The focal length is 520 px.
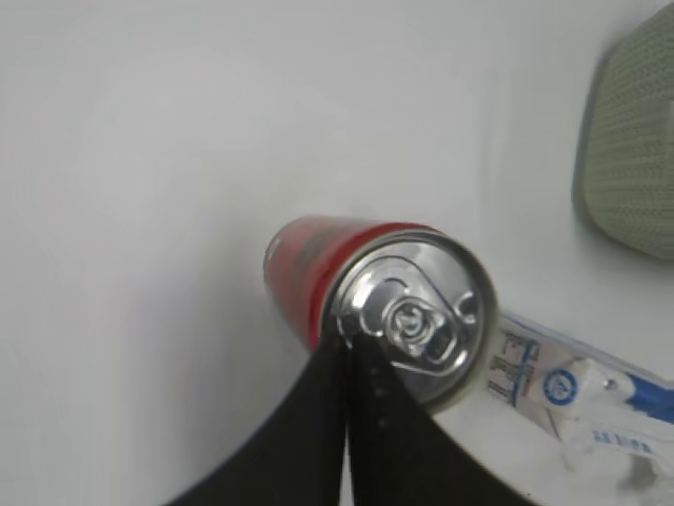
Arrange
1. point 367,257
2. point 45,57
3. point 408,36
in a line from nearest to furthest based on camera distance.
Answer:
point 367,257 < point 45,57 < point 408,36

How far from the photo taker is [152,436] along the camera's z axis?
265mm

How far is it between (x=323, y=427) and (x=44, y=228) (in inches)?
8.61

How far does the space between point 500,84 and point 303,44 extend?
115 mm

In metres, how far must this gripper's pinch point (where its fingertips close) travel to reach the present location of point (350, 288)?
0.027

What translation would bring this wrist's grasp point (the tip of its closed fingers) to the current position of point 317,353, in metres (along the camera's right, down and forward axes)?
(-0.007, -0.009, -0.014)

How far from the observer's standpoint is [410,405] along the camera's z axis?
0.087m

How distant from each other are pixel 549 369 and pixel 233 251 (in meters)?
0.159

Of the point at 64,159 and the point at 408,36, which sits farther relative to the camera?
the point at 408,36

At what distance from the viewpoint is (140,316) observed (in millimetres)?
260

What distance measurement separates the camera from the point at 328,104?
0.275m

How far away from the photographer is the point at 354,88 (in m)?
0.278

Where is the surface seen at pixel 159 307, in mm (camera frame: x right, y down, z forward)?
(-91, 35, 262)

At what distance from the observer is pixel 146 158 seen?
10.06 inches

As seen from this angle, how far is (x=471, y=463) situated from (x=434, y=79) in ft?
0.822

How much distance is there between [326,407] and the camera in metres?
0.086

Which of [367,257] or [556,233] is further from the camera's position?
[556,233]

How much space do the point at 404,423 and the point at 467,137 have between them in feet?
0.787

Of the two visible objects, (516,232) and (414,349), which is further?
(516,232)

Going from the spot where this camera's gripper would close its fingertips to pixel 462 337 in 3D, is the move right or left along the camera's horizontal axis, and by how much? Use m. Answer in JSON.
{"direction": "right", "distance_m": 0.032}

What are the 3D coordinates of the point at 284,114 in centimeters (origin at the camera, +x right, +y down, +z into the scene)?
(-2.9, -6.5, 27.0)

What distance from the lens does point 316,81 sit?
27.3 centimetres

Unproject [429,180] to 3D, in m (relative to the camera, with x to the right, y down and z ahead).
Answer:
(0.050, -0.033, 0.292)

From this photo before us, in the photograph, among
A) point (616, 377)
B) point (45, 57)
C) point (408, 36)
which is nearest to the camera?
point (616, 377)

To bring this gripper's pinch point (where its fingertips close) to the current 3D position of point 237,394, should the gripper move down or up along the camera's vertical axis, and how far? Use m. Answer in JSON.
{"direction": "down", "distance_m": 0.050}

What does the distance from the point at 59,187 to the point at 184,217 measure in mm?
58

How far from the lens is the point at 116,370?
0.259 metres
